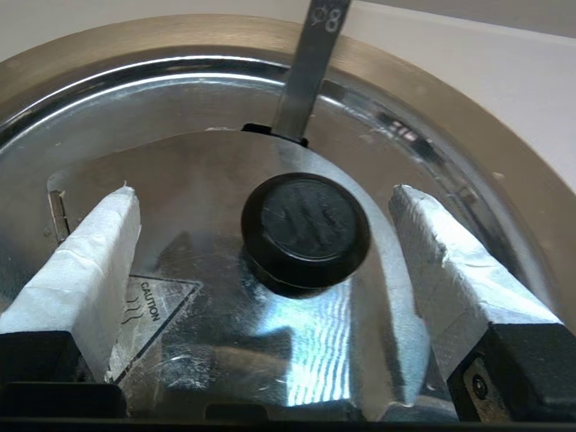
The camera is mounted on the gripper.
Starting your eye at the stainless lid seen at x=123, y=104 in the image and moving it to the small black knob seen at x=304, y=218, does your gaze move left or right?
Right.
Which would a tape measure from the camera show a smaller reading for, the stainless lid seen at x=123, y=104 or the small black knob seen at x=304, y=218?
The small black knob.
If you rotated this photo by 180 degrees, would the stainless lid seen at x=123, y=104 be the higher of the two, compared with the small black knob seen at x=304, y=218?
No.
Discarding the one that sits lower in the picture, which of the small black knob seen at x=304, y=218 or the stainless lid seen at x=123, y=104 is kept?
The stainless lid.
